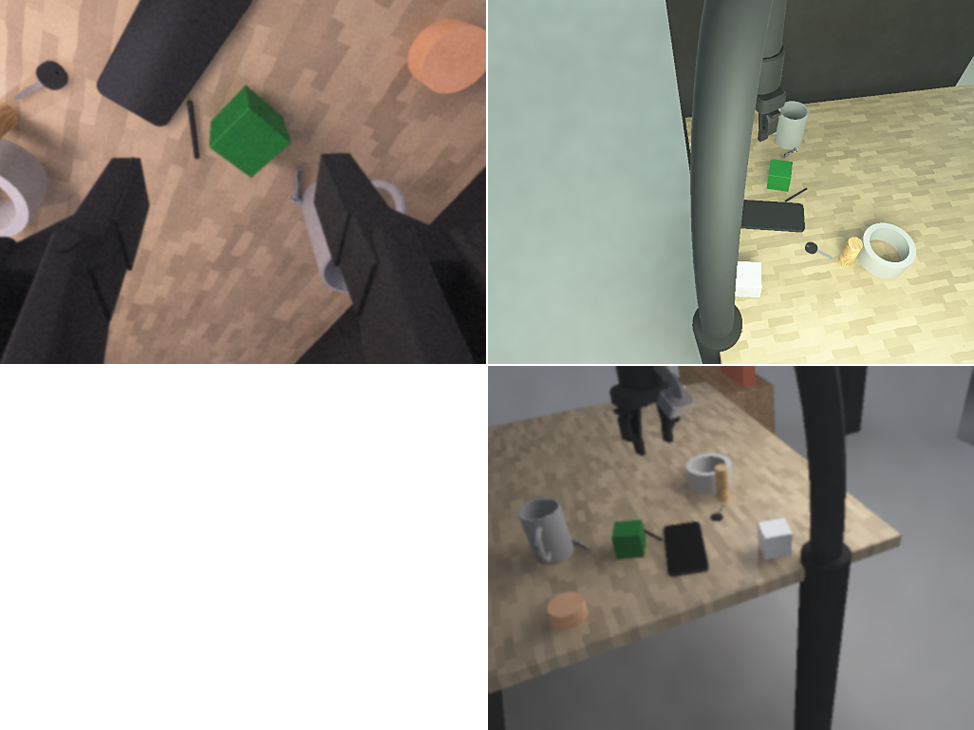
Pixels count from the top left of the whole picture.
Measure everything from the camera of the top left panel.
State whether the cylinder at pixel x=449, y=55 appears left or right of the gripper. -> Right
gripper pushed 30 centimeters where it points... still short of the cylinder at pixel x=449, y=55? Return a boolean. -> False
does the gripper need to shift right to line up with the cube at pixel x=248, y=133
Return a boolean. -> True
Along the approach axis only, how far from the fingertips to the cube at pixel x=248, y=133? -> 185 millimeters
